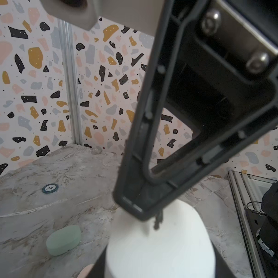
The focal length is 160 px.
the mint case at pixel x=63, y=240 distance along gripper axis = 134 mm.
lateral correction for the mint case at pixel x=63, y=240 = Left.
